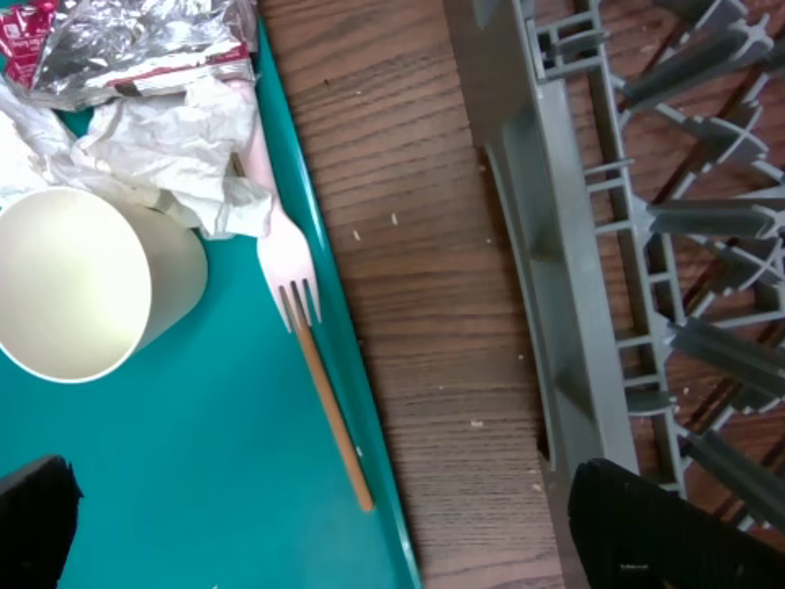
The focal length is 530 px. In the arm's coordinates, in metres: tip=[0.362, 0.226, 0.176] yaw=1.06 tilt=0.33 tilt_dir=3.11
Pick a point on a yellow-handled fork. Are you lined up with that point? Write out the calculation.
Yellow-handled fork: pixel (314, 354)
Spot straight below the gripper: (379, 312)
Gap right in the picture: about -0.033 m
Gap up in the picture: about -0.022 m
Picture right, in the arm's axes = (cos(yaw), sin(yaw)) = (cos(1.06), sin(1.06)) = (0.489, 0.872)
Picture up, in the arm's axes = (-sin(yaw), cos(yaw)) = (-0.872, 0.489)
Move = gap right * picture right + gap up * picture up = -0.033 * (0.489, 0.872) + (-0.022) * (-0.872, 0.489) = (0.003, -0.040) m
Goal = tip + move = (0.362, 0.226) + (0.003, -0.040) = (0.365, 0.186) m
Length of the move = sqrt(0.003^2 + (-0.040)^2) = 0.040 m
Lined up (within 0.02 m)? 0.040 >= 0.02, so no
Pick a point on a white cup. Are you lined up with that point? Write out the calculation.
White cup: pixel (72, 287)
Spot straight below the gripper: (379, 312)
Gap right in the picture: about -0.142 m
Gap up in the picture: about 0.016 m
Picture right, in the arm's axes = (cos(yaw), sin(yaw)) = (cos(1.06), sin(1.06)) = (0.489, 0.872)
Picture up, in the arm's axes = (-sin(yaw), cos(yaw)) = (-0.872, 0.489)
Move = gap right * picture right + gap up * picture up = -0.142 * (0.489, 0.872) + 0.016 * (-0.872, 0.489) = (-0.083, -0.116) m
Goal = tip + move = (0.362, 0.226) + (-0.083, -0.116) = (0.279, 0.110) m
Length of the move = sqrt((-0.083)^2 + (-0.116)^2) = 0.143 m
Lined up (within 0.02 m)? 0.143 >= 0.02, so no
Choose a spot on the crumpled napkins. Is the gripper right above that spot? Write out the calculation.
Crumpled napkins: pixel (157, 139)
Spot straight below the gripper: (379, 312)
Gap right in the picture: about -0.103 m
Gap up in the picture: about 0.083 m
Picture right, in the arm's axes = (cos(yaw), sin(yaw)) = (cos(1.06), sin(1.06)) = (0.489, 0.872)
Picture up, in the arm's axes = (-sin(yaw), cos(yaw)) = (-0.872, 0.489)
Move = gap right * picture right + gap up * picture up = -0.103 * (0.489, 0.872) + 0.083 * (-0.872, 0.489) = (-0.123, -0.049) m
Goal = tip + move = (0.362, 0.226) + (-0.123, -0.049) = (0.239, 0.177) m
Length of the move = sqrt((-0.123)^2 + (-0.049)^2) = 0.132 m
Lined up (within 0.02 m)? 0.132 >= 0.02, so no
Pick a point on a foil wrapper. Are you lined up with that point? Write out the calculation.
Foil wrapper: pixel (131, 40)
Spot straight below the gripper: (379, 312)
Gap right in the picture: about -0.111 m
Gap up in the picture: about 0.126 m
Picture right, in the arm's axes = (cos(yaw), sin(yaw)) = (cos(1.06), sin(1.06)) = (0.489, 0.872)
Picture up, in the arm's axes = (-sin(yaw), cos(yaw)) = (-0.872, 0.489)
Move = gap right * picture right + gap up * picture up = -0.111 * (0.489, 0.872) + 0.126 * (-0.872, 0.489) = (-0.164, -0.035) m
Goal = tip + move = (0.362, 0.226) + (-0.164, -0.035) = (0.198, 0.191) m
Length of the move = sqrt((-0.164)^2 + (-0.035)^2) = 0.168 m
Lined up (within 0.02 m)? 0.168 >= 0.02, so no
